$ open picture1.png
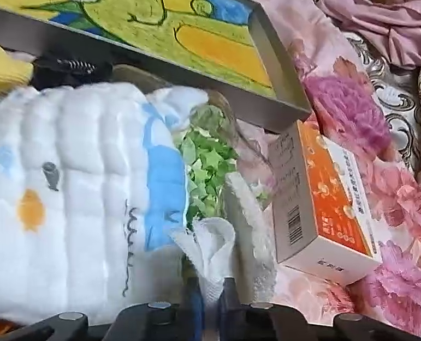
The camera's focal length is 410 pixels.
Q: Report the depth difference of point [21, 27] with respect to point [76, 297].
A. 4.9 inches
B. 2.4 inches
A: A.
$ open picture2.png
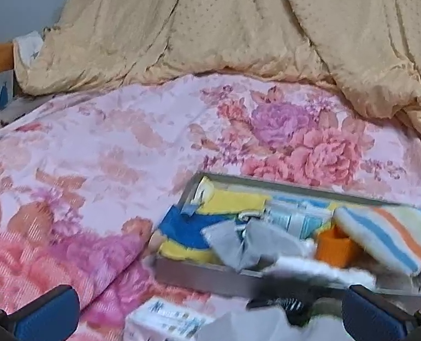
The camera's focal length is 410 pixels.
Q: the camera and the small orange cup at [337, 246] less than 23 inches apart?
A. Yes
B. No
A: A.
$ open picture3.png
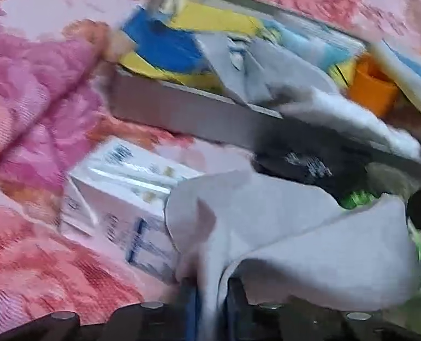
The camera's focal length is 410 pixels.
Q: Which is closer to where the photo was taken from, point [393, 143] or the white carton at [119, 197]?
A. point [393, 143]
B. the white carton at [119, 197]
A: B.
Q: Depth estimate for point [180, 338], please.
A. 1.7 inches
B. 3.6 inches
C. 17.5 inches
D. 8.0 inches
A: B.
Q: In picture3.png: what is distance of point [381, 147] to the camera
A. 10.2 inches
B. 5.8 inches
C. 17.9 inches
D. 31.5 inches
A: A.
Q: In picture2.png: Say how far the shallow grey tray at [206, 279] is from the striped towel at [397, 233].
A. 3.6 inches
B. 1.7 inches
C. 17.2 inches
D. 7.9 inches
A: D.
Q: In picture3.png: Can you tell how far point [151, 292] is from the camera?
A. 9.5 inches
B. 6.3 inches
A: B.
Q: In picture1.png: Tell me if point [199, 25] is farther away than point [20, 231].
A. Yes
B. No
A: A.
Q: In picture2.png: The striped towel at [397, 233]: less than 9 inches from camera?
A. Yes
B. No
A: B.
